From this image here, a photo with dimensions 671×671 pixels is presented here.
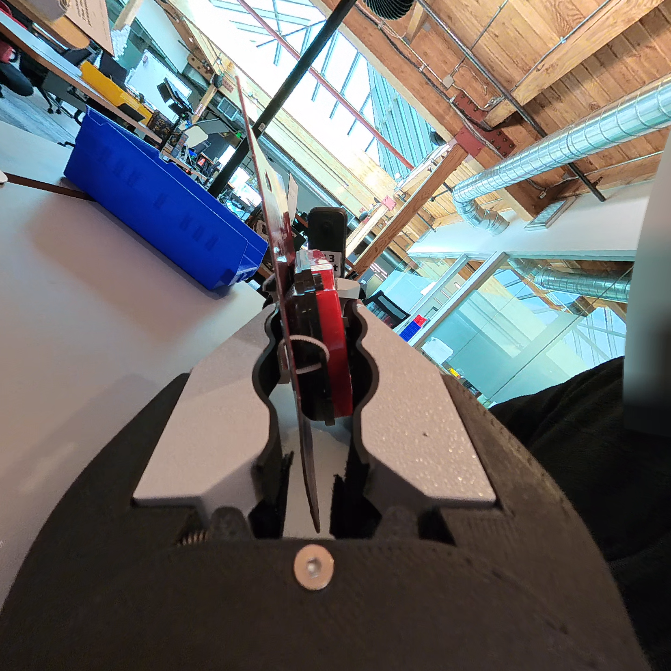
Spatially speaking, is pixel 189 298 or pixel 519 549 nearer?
pixel 519 549

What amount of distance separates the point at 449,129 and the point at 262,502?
15.090 ft

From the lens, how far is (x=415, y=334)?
4742 mm

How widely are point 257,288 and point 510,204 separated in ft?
12.321

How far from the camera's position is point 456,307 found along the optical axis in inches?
173.27

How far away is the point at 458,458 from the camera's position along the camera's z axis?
0.071 metres

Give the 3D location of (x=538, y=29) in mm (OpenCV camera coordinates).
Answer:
(1648, -2500, 2833)

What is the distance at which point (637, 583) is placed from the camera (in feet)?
0.777

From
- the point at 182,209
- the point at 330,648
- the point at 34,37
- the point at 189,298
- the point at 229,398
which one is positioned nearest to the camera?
the point at 330,648

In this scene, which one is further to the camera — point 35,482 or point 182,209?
point 182,209

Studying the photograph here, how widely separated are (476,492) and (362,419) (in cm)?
2.7

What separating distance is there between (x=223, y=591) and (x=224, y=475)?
2.2 cm

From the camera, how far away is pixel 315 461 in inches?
13.10

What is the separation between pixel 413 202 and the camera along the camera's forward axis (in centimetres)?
403.1

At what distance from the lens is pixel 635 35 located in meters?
2.425

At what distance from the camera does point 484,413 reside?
8.3cm

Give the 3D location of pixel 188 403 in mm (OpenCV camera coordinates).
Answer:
(-38, 18, 81)

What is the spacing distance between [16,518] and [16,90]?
122.65 inches

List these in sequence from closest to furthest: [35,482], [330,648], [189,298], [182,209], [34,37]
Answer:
[330,648], [35,482], [189,298], [182,209], [34,37]

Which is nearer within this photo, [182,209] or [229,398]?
[229,398]

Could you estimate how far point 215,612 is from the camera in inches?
1.69

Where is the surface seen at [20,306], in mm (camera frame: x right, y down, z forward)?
(-217, -20, 212)

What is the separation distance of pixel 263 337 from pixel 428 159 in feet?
17.385
